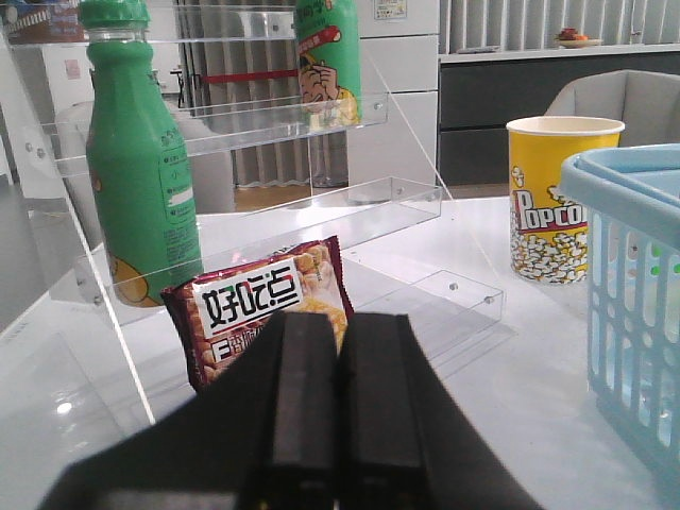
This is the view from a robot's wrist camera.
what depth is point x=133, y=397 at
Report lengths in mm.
Approximately 445 millimeters.
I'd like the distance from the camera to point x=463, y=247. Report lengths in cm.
Approximately 73.3 centimeters.
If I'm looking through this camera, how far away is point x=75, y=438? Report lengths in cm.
Approximately 40.1 centimeters.
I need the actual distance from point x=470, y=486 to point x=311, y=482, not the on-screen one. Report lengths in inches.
Approximately 0.8 inches.
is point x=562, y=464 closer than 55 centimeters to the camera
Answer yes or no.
Yes.
